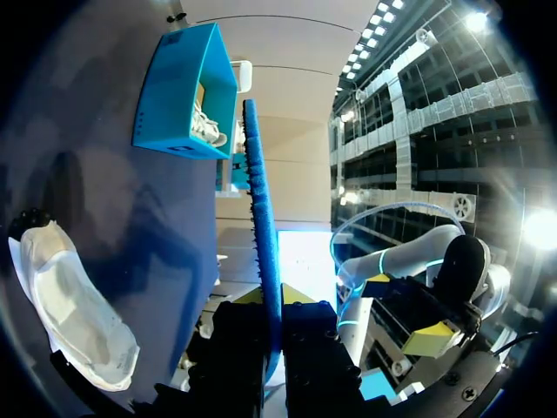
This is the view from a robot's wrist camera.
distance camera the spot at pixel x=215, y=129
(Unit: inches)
18.8 in

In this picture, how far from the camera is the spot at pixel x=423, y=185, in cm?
336.5 cm

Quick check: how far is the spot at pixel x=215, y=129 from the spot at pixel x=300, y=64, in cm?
203.8 cm

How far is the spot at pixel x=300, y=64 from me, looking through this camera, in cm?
169.3 cm

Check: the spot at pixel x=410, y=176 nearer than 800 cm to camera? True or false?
true

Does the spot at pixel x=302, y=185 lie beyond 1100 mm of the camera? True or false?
true

